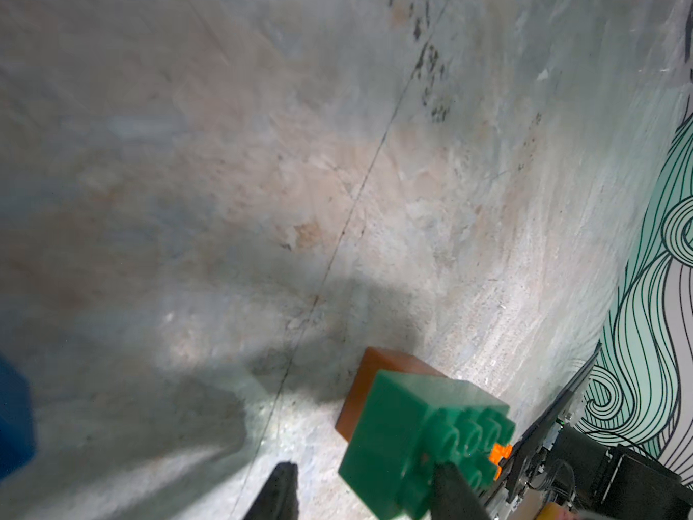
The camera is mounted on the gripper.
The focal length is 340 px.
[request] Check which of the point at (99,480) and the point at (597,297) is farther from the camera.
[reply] the point at (597,297)
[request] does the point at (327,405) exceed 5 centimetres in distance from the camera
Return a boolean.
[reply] true
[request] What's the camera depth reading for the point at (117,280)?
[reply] 6.5 centimetres
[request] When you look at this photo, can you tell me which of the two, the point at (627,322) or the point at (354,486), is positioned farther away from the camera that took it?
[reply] the point at (627,322)
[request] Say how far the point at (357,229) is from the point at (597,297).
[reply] 47.6 centimetres
